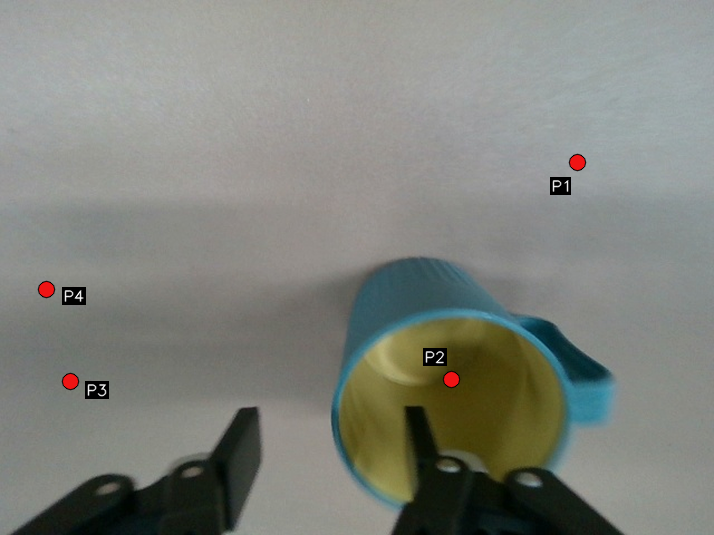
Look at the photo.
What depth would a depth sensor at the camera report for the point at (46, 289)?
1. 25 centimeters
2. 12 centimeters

1

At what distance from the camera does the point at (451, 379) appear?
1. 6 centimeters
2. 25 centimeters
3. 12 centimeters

2

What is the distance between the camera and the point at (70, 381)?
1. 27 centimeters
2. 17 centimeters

1

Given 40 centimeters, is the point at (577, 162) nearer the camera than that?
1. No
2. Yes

2

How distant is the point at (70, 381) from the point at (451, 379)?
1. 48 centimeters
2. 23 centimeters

2

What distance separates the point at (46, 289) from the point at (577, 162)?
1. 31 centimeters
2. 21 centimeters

1

